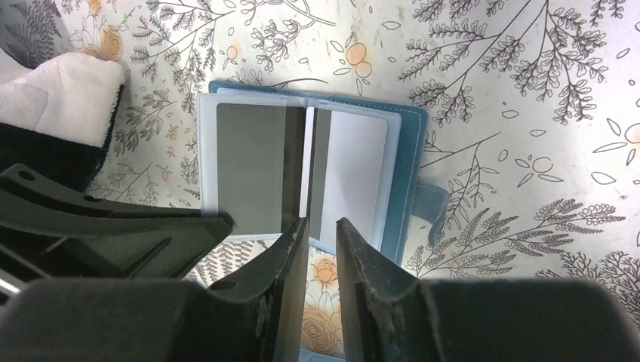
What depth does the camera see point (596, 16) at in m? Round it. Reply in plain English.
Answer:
The distance between the lens and point (596, 16) is 0.14 m.
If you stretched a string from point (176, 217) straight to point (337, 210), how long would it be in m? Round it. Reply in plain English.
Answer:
The actual distance between point (176, 217) and point (337, 210) is close to 0.10 m.
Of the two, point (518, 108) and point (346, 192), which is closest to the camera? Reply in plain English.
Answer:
Point (518, 108) and point (346, 192) differ in depth, and the closer of them is point (518, 108).
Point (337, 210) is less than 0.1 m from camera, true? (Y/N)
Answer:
N
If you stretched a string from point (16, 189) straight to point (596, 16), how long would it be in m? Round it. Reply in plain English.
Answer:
The segment joining point (16, 189) and point (596, 16) has a length of 0.29 m.
